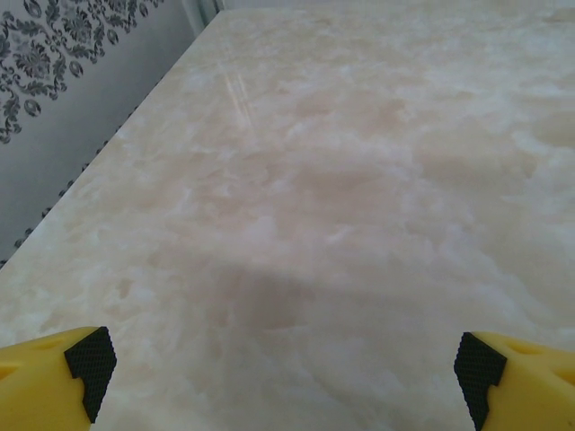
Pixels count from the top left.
Q: Could you estimate how far pixel (101, 153) is from the camera (centimeters)? No need to be exact.
A: Measured from the camera, pixel (101, 153) is 32 cm away.
Q: Is pixel (211, 178) at less than 40 cm from the camera? True or false?
A: True.
Q: How far back from the lens is pixel (28, 292) (centimeters)? No need to be exact.
A: From the look of it, pixel (28, 292) is 23 cm from the camera.
Q: Which is further off, pixel (225, 234) or pixel (284, 146)?
A: In this photo, of pixel (225, 234) and pixel (284, 146), the more distant one is pixel (284, 146).
